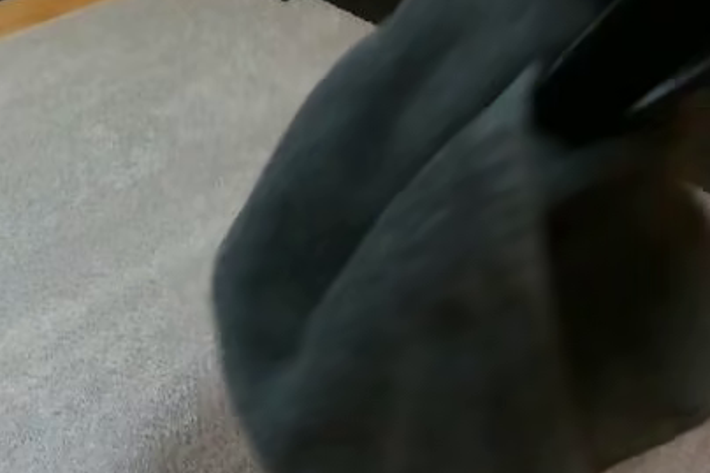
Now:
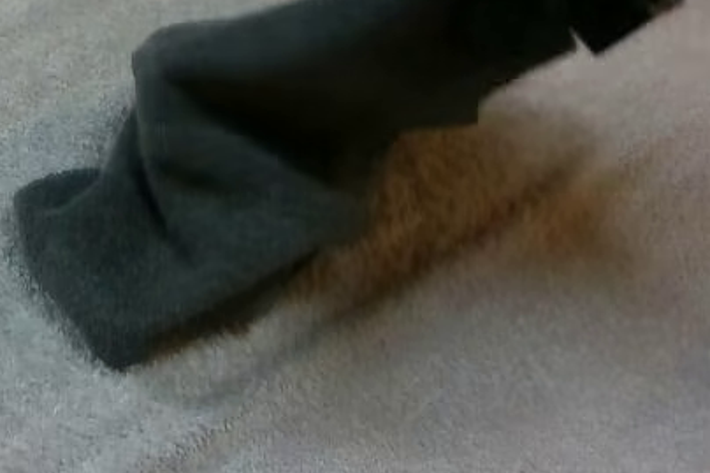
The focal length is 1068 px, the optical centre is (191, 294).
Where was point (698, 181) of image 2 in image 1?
out of view
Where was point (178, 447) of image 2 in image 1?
out of view
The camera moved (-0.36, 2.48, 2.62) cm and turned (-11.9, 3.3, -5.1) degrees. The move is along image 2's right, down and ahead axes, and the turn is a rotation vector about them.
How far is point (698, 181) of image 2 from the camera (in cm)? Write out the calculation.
In image 1: out of view, so can't triangulate
Estimated depth ≈ 51.7 cm
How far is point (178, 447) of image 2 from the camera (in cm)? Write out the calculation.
In image 1: out of view, so can't triangulate
Estimated depth ≈ 40.0 cm
